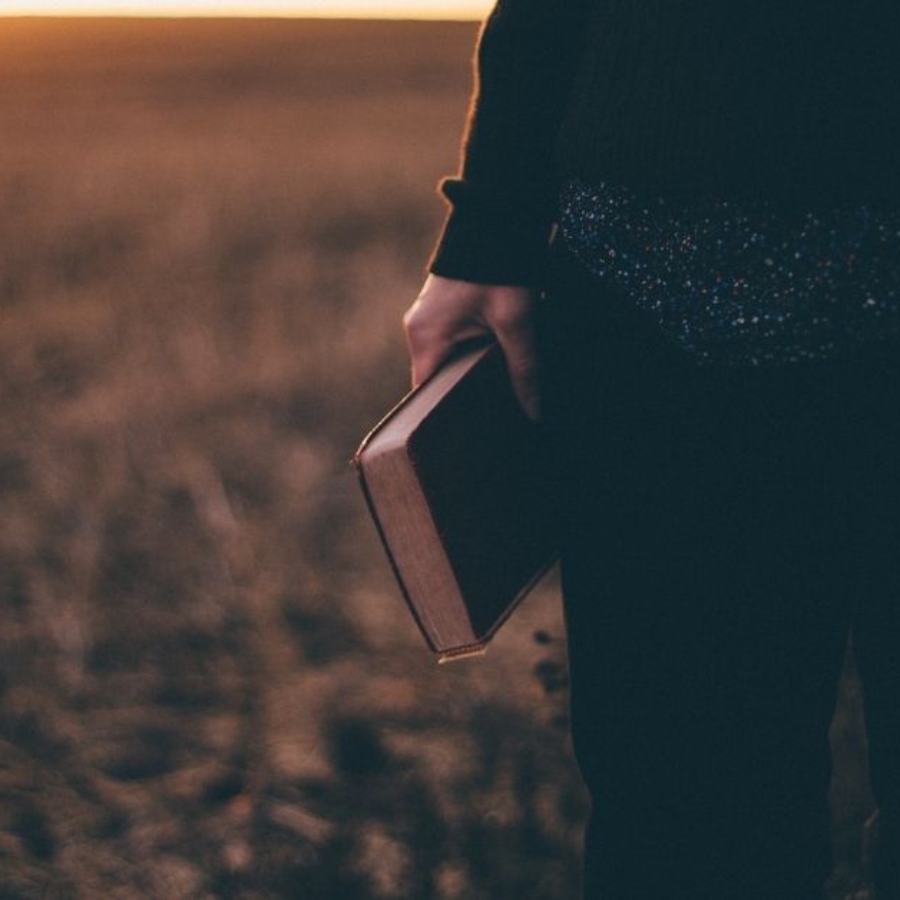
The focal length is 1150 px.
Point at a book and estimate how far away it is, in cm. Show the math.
Pixel: (459, 499)
Endpoints: (456, 348), (466, 654)
Apparent size = sqrt((466 - 456)**2 + (654 - 348)**2) = 306 px
Actual size ~ 19.5 cm
Distance = focal length * actual size / apparent size = 1150 * 19.5 / 306 = 73.3 cm
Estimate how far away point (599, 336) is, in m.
0.64
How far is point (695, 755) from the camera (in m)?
0.69
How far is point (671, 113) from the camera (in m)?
0.58
